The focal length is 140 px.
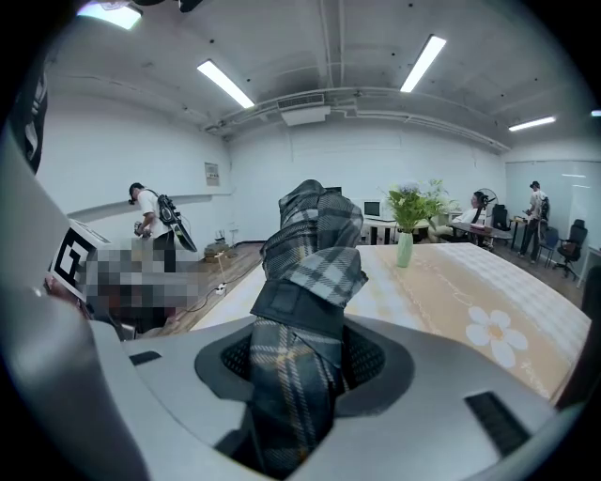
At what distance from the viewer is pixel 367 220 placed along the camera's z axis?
5.647ft

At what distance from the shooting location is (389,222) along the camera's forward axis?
1516 millimetres

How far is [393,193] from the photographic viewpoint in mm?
388

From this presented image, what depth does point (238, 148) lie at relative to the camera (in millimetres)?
3524

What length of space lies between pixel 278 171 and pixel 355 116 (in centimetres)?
234.3

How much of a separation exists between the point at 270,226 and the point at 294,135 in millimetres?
2580

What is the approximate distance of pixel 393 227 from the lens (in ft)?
4.434

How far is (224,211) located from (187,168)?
60.53 inches

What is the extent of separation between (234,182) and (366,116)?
12.861ft

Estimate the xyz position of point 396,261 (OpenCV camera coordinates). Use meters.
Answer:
(0.369, 0.073, 0.502)

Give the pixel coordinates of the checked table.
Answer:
(442, 282)

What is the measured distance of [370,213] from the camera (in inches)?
67.33

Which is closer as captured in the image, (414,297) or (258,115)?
(414,297)

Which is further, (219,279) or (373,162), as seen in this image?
(373,162)

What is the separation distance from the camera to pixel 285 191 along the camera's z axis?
12.054 feet

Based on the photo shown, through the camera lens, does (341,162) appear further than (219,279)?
Yes

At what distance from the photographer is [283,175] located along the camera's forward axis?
356.3 centimetres

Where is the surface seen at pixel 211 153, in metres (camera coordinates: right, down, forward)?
(-2.388, -2.336, 2.976)

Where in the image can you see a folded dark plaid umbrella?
(305,282)
